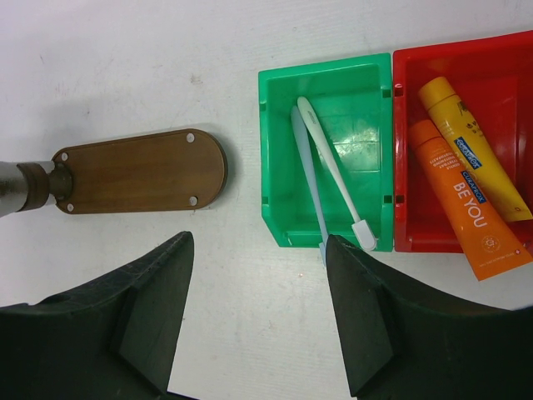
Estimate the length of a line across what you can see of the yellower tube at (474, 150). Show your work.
Actual size ≈ 14.5 cm
Edges: (428, 82), (521, 219)
Apparent size = sqrt((521 - 428)^2 + (219 - 82)^2) = 166 px
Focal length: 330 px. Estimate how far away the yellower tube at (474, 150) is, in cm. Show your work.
Depth = focal length * actual size / apparent size = 330 * 14.5 / 166 = 28.8 cm
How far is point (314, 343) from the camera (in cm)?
39.1
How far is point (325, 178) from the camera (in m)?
0.368
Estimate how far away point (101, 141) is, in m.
0.491
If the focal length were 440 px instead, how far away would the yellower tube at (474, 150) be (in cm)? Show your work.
Depth = focal length * actual size / apparent size = 440 * 14.5 / 166 = 38.4 cm
